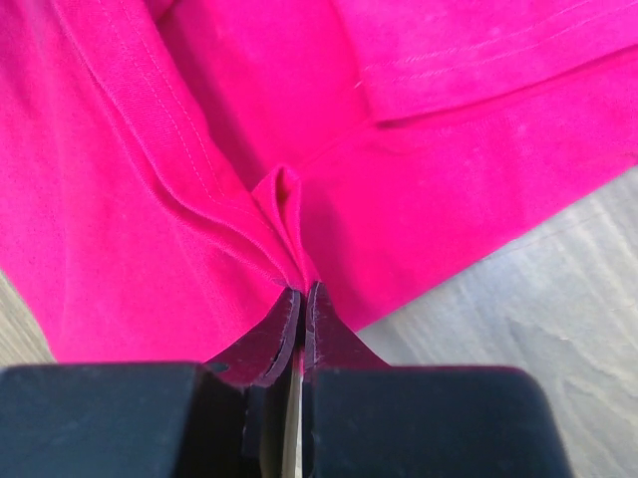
Which one is more distant from the lens: the point at (x=17, y=109) or the point at (x=148, y=55)? point at (x=17, y=109)
Can you tell how far the point at (x=394, y=299) is from the camera? In metres, please. 0.188
Would you say the point at (x=271, y=267) is behind the point at (x=437, y=224), depth-wise, from the camera's view? no
The point at (x=152, y=159) — depth? In metres, please. 0.141
